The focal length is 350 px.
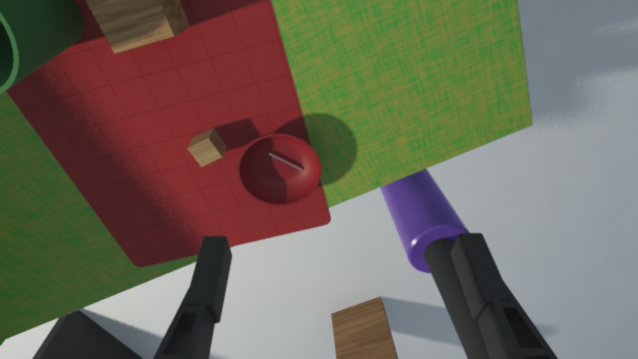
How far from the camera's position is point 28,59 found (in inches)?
9.46

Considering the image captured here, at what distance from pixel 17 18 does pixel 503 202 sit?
1.470 metres

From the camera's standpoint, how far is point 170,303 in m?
1.524

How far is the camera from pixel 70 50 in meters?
0.329

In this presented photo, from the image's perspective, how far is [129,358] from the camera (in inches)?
64.37

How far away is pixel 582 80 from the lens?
111.8 centimetres

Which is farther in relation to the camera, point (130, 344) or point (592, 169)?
point (130, 344)

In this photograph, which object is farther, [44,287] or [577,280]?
[577,280]

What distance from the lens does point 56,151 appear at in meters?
0.380

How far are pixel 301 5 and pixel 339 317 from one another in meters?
1.502

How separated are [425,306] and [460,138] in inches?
57.05

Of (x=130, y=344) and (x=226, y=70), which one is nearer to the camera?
(x=226, y=70)

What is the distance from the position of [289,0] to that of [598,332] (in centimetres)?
238.9

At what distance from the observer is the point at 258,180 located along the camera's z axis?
0.407m

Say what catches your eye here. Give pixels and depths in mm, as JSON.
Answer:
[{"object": "cup", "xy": [35, 35], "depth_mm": 244}, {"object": "cube", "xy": [138, 21], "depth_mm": 273}, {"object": "block", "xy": [207, 147], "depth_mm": 361}, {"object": "bowl", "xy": [277, 174], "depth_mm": 410}]

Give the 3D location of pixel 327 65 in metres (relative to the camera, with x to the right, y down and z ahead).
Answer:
(0.009, -0.116, 0.353)

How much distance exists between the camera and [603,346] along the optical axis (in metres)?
1.946

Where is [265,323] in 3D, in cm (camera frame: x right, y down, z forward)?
(-25.1, 67.7, 163.9)
